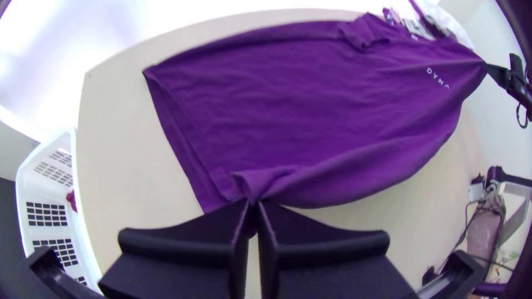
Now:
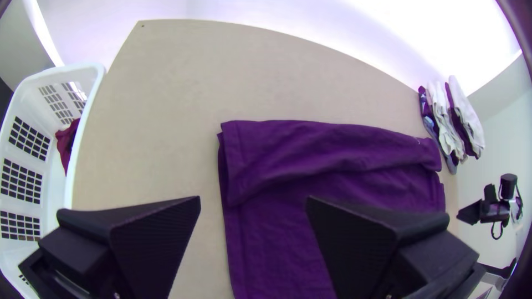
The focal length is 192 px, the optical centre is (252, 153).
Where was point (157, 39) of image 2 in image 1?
[104, 83]
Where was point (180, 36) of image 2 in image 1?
[122, 70]
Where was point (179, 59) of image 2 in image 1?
[127, 91]
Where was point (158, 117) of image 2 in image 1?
[127, 151]
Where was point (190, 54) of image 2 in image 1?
[134, 82]
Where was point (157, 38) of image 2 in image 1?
[103, 82]
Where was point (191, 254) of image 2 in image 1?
hidden
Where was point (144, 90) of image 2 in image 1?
[108, 133]
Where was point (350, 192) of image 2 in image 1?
[333, 148]
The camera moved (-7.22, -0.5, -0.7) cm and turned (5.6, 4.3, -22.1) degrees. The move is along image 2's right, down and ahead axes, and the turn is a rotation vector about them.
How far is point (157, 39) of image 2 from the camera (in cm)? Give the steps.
Same point in image 1: (104, 83)
Lens distortion: too large to triangulate
Depth ≈ 30.4 cm
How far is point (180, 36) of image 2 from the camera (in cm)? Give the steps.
Same point in image 1: (122, 70)
Lens distortion: too large to triangulate
Depth ≈ 31.8 cm
